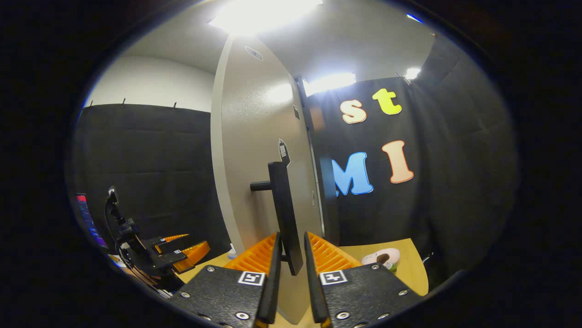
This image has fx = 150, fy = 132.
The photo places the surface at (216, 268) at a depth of 64 mm.
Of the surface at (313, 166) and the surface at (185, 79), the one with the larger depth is the surface at (185, 79).
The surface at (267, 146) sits 192 mm from the camera.
